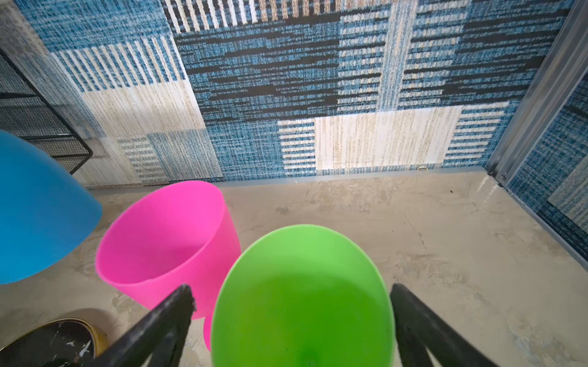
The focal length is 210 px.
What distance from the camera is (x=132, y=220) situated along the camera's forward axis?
0.158m

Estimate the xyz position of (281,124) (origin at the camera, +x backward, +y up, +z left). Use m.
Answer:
(-0.395, 0.100, 0.018)

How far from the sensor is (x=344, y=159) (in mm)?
432

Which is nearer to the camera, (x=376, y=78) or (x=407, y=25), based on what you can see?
(x=407, y=25)

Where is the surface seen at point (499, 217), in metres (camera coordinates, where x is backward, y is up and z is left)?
(-0.308, -0.051, -0.312)

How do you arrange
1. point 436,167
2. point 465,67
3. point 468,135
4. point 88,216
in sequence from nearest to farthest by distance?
1. point 88,216
2. point 465,67
3. point 468,135
4. point 436,167

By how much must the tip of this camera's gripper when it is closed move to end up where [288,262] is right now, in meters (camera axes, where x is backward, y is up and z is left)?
(-0.041, 0.000, 0.000)

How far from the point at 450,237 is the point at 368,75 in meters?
0.260

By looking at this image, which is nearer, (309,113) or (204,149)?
(309,113)

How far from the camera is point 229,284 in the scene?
0.352 feet

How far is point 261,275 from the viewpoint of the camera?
12.7cm

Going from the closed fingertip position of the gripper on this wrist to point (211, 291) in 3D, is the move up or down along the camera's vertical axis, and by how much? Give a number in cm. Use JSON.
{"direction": "down", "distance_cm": 2.2}

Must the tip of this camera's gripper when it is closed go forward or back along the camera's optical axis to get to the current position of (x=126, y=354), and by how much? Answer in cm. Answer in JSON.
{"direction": "back", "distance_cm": 3.5}

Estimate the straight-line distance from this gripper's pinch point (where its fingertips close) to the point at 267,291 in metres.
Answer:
0.044

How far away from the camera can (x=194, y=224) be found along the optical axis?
0.191 m

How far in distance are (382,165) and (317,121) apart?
0.545 ft

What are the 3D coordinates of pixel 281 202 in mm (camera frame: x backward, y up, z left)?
(-379, -36, 17)

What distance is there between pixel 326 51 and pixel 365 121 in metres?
0.134

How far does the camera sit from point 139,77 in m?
0.355

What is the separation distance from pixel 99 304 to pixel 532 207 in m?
0.695

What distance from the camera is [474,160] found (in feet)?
1.356

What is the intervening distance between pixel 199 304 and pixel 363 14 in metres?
0.372

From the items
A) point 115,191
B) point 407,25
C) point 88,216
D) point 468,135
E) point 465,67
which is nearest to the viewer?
point 88,216

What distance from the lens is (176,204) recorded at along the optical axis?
179 millimetres

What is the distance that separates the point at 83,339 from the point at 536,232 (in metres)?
0.581

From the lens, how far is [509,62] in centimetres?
31.3

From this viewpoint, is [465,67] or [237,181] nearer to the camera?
[465,67]
